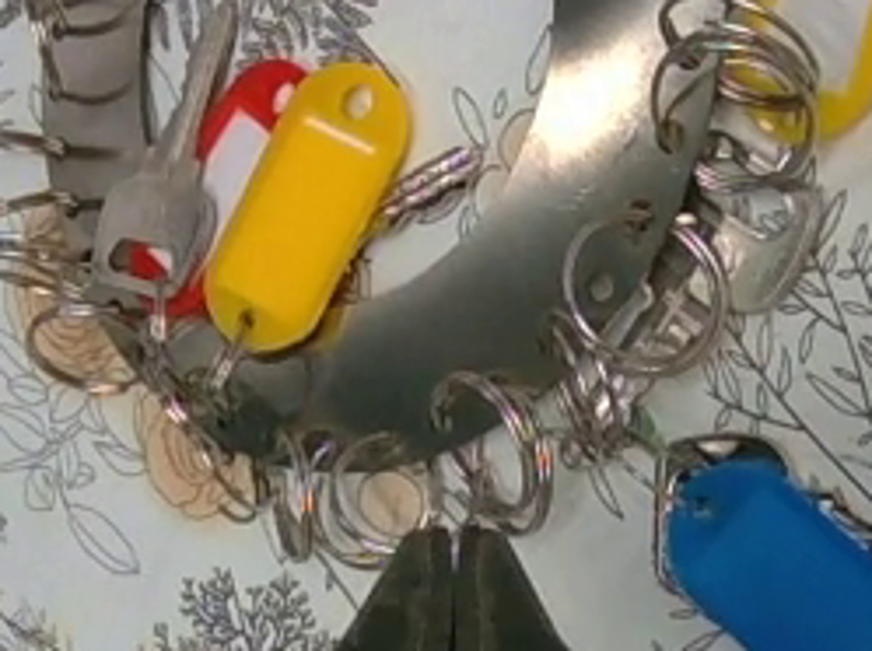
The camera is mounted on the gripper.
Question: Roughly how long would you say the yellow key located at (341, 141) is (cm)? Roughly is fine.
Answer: 5 cm

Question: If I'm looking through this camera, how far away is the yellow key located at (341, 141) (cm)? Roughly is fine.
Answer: 22 cm

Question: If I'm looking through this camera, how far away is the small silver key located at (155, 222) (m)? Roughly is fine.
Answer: 0.24 m

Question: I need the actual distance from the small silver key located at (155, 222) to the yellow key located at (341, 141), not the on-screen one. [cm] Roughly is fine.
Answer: 4 cm

